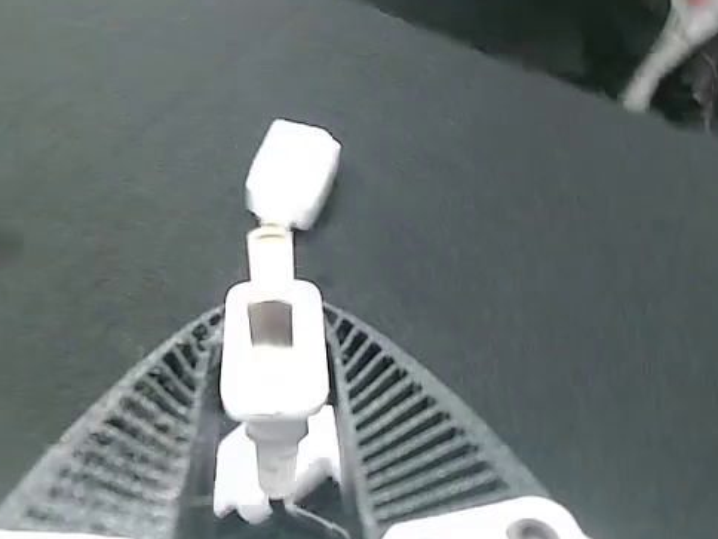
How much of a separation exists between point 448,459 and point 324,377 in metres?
0.03

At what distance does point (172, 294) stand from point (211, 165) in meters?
0.08

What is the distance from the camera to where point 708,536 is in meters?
0.25

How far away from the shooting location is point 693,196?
1.197ft

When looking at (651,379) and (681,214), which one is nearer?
(651,379)

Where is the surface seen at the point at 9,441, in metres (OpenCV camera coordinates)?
(-0.127, 0.063, 0.244)

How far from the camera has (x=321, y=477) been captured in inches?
9.33

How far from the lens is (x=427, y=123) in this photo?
14.92 inches

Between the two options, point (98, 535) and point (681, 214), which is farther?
point (681, 214)

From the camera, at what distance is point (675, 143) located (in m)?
0.39

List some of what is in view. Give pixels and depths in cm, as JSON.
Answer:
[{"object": "white plug", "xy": [270, 368], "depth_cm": 11.6}, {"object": "single outlet socket", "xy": [295, 174], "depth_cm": 31.5}]

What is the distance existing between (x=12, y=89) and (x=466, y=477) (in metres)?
0.36

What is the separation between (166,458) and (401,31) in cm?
38.8

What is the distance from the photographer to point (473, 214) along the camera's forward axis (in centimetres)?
34.0

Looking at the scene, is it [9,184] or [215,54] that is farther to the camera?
[215,54]

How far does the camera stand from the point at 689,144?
0.39 meters

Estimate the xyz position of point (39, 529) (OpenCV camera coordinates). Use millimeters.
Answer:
(-38, 30, 79)

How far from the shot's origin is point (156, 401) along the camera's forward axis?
0.334ft
